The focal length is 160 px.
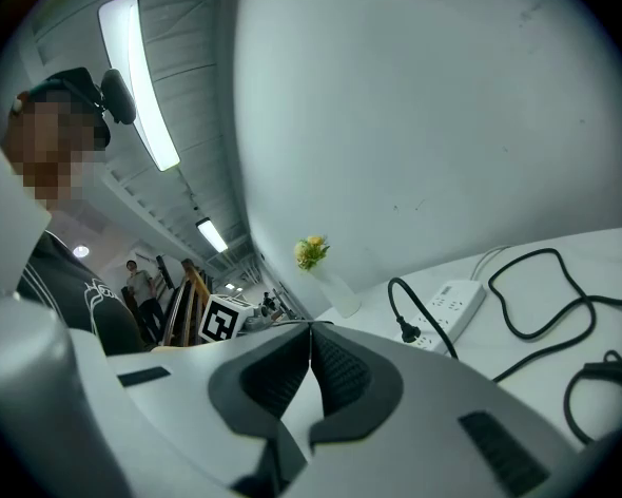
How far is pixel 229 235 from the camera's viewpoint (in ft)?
10.917

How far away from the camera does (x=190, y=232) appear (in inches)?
92.81

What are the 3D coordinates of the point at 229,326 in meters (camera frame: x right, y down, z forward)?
(-0.111, 0.107, 0.192)

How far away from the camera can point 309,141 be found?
579 millimetres

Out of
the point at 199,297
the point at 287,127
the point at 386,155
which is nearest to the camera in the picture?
the point at 386,155

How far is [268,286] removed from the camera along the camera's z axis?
4018mm

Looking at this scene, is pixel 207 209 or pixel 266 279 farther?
pixel 266 279

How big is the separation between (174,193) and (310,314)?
2.843 metres

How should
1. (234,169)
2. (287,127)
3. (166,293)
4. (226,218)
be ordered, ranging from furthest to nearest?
1. (166,293)
2. (226,218)
3. (234,169)
4. (287,127)

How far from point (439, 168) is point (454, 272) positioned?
0.260 meters

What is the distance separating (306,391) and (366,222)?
1.951 ft

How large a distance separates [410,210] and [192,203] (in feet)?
8.270

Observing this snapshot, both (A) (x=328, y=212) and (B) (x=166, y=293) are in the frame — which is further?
(B) (x=166, y=293)

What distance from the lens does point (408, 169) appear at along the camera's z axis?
0.360 meters

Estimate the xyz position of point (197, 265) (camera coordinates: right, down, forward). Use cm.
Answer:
(-244.6, 36.4, 300.5)

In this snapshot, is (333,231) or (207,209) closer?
(333,231)

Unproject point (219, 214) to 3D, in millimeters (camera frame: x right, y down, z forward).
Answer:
(-1611, -602, 2547)

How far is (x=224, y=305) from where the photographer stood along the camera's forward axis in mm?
203

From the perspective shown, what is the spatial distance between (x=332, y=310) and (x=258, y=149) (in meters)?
1.097

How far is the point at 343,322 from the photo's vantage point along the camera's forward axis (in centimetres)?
56.7

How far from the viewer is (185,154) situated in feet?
4.107

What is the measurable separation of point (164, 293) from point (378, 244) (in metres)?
5.333

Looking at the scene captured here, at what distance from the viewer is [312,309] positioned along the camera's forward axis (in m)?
2.438
